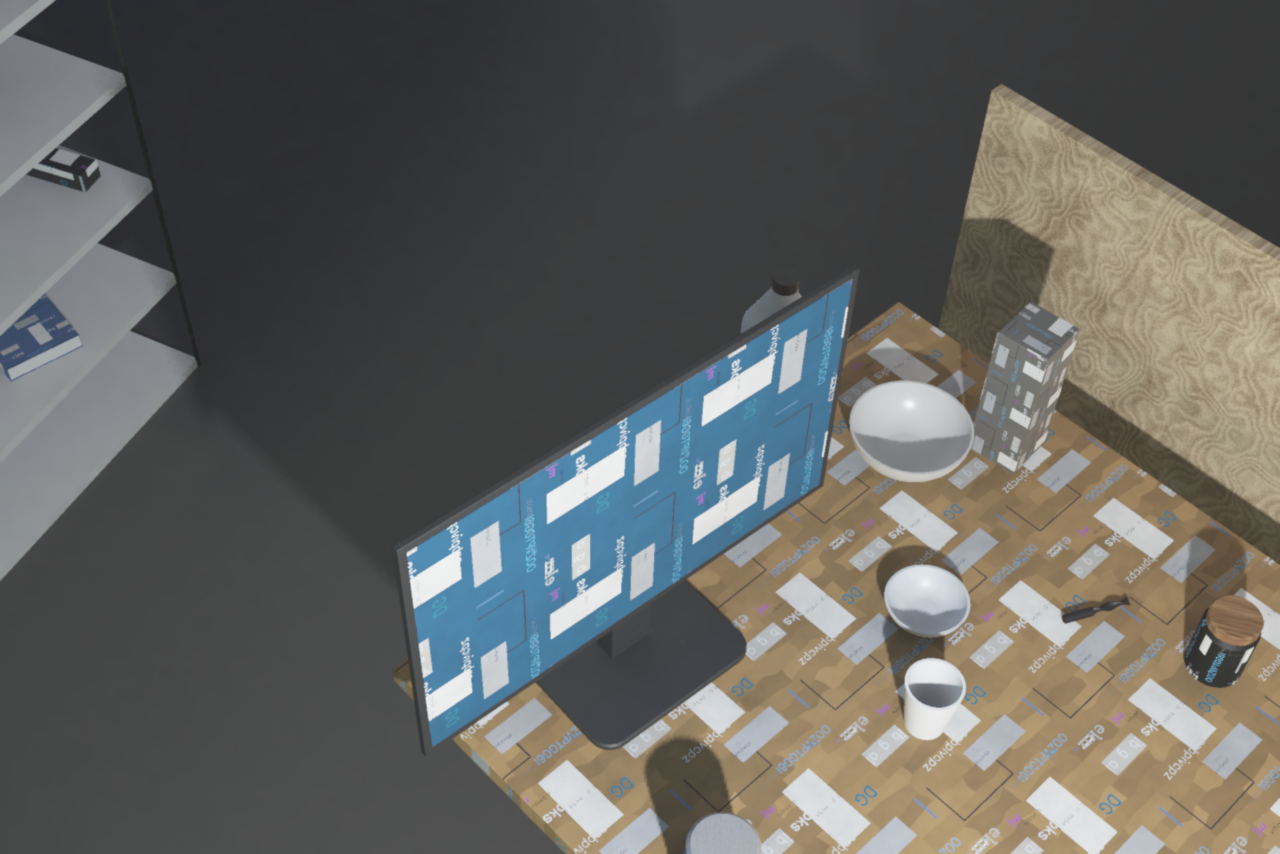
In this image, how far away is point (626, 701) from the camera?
187.2 centimetres

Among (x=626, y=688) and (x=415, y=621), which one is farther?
(x=626, y=688)

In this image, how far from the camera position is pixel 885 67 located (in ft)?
12.52

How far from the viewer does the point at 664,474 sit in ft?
5.60

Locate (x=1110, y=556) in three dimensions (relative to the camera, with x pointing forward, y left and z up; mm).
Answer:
(2032, -564, -155)

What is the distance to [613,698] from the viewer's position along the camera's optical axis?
6.150ft

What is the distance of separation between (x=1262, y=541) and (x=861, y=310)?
1.21 m

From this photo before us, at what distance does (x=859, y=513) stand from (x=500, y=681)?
0.55 metres

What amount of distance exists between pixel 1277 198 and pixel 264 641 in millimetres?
2258

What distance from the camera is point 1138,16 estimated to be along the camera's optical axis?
3968 millimetres

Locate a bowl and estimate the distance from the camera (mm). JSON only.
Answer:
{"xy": [911, 430], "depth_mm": 2150}

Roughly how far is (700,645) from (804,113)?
6.659 ft

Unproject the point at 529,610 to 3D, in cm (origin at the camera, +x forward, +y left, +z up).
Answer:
(169.1, 11.0, -18.3)

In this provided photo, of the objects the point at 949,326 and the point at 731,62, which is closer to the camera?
the point at 949,326

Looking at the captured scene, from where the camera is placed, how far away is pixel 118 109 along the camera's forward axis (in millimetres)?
3656

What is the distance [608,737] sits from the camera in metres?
1.84

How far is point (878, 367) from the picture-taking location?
2.23m

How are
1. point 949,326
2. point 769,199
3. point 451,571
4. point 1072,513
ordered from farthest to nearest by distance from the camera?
point 769,199 > point 949,326 > point 1072,513 > point 451,571
